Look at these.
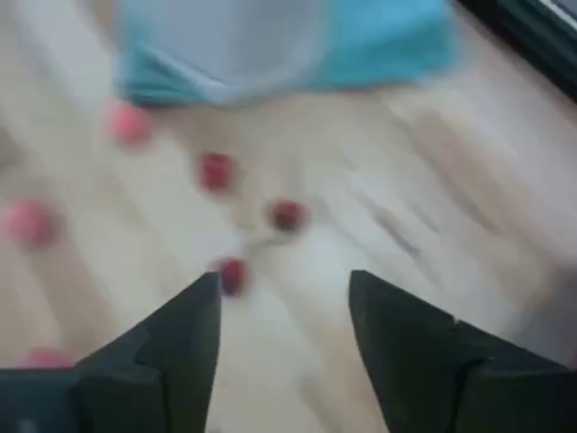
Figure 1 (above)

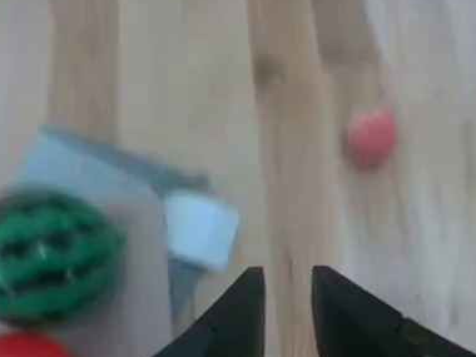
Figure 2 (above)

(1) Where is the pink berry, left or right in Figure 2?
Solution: right
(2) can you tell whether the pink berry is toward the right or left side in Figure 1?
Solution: left
